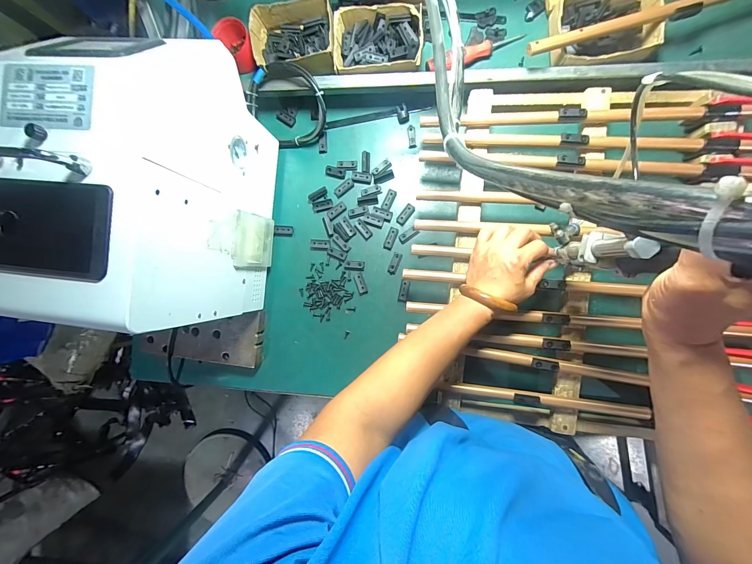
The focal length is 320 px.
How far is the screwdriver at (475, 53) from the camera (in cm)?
50.8
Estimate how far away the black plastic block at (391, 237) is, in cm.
53.6
